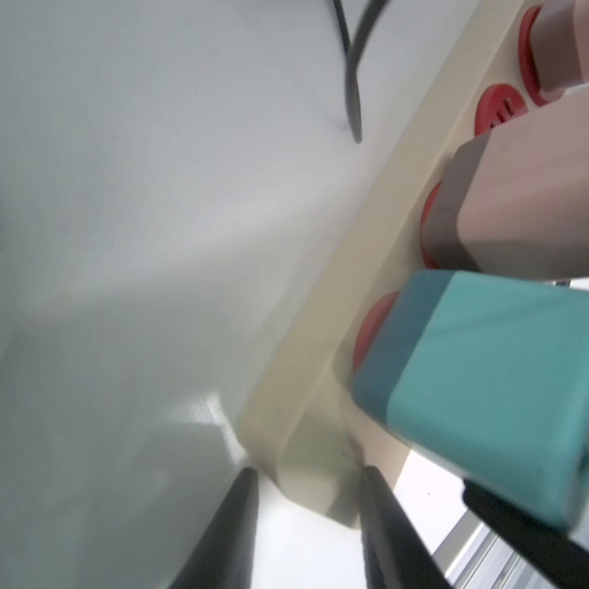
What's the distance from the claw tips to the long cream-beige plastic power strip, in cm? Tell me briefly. My estimate: 1.4 centimetres.
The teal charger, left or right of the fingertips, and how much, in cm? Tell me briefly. Approximately 3.6 centimetres right.
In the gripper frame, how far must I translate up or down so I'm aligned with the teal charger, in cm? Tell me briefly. I'd say 4.2 centimetres up.
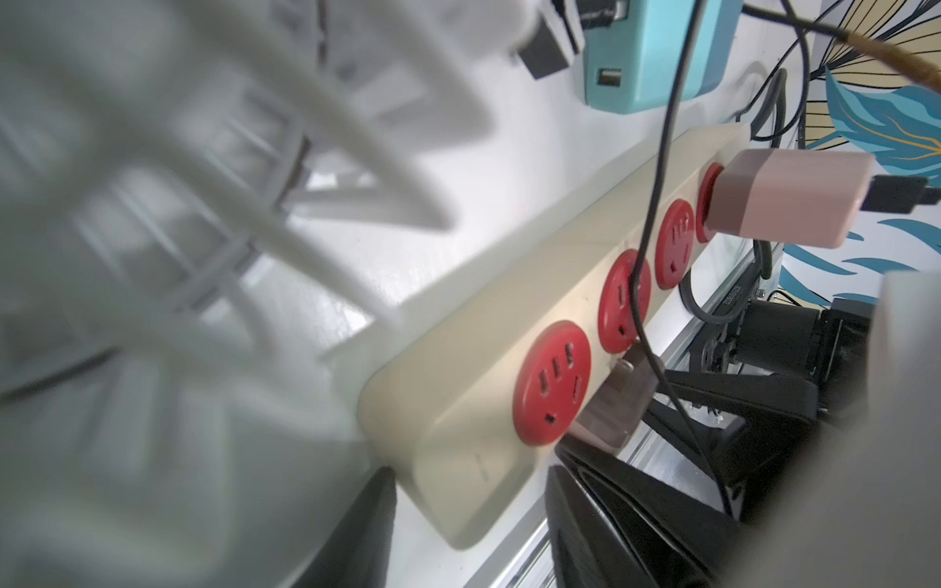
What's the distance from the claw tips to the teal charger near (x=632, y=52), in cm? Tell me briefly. My estimate: 13.7 centimetres.
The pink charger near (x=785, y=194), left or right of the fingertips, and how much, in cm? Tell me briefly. Approximately 12.8 centimetres right.
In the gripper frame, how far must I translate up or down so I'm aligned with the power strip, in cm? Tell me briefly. I'd say 2.8 centimetres up.
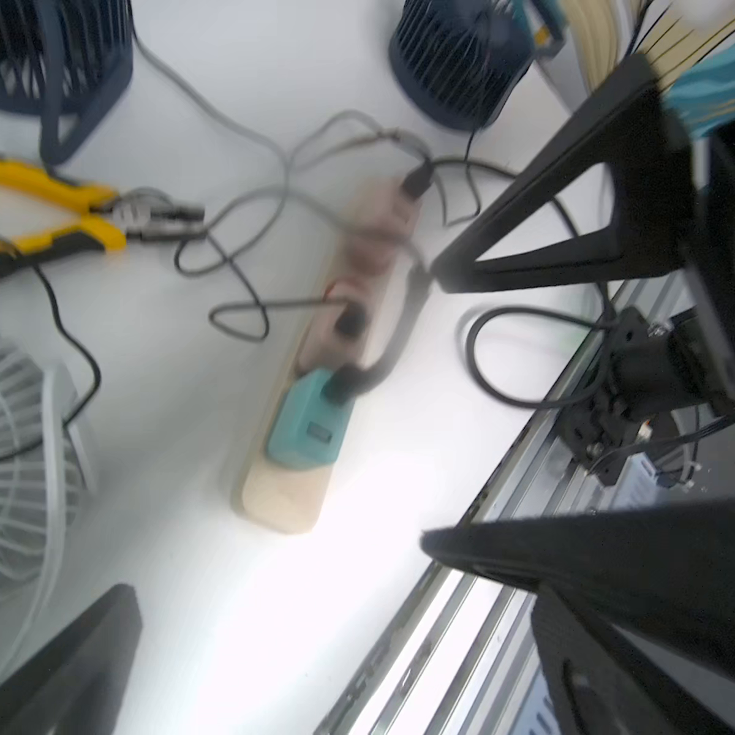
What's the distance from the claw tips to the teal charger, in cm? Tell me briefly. My estimate: 9.8 centimetres.
